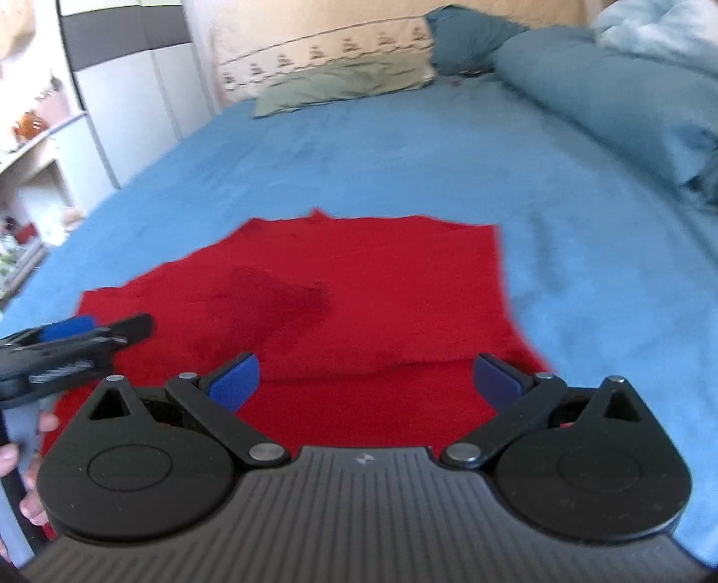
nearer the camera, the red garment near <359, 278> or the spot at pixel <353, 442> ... the spot at pixel <353, 442>
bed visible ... 1
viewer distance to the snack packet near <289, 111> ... not in view
